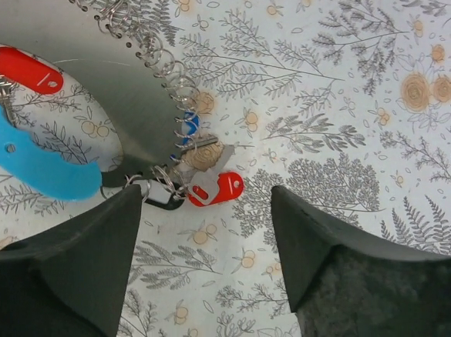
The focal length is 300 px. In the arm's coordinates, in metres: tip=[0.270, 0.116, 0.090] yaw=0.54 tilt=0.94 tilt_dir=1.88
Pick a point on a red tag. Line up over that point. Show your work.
Red tag: pixel (18, 67)
Where the gripper would land: (174, 183)
Gap right in the picture ~ -0.107 m
Gap up in the picture ~ 0.080 m
Picture right, in the arm's axes = (cos(yaw), sin(yaw)) = (cos(0.54), sin(0.54)) = (0.858, 0.514)
Picture up, in the arm's axes = (-sin(yaw), cos(yaw)) = (-0.514, 0.858)
Move = gap right * picture right + gap up * picture up = -0.107 * (0.858, 0.514) + 0.080 * (-0.514, 0.858) = (-0.133, 0.014) m
Goal = tip + move = (0.270, 0.116) + (-0.133, 0.014) = (0.137, 0.130) m
Length of the move = sqrt((-0.133)**2 + 0.014**2) = 0.134 m
Lined up before moving (within 0.02 m)? 0.134 >= 0.02, so no
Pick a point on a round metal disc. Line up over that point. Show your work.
Round metal disc: pixel (35, 21)
Where the gripper would land: (174, 183)
Gap right in the picture ~ -0.098 m
Gap up in the picture ~ 0.113 m
Picture right, in the arm's axes = (cos(yaw), sin(yaw)) = (cos(0.54), sin(0.54)) = (0.858, 0.514)
Picture up, in the arm's axes = (-sin(yaw), cos(yaw)) = (-0.514, 0.858)
Move = gap right * picture right + gap up * picture up = -0.098 * (0.858, 0.514) + 0.113 * (-0.514, 0.858) = (-0.142, 0.047) m
Goal = tip + move = (0.270, 0.116) + (-0.142, 0.047) = (0.128, 0.163) m
Length of the move = sqrt((-0.142)**2 + 0.047**2) = 0.150 m
Lined up before moving (within 0.02 m)? 0.150 >= 0.02, so no
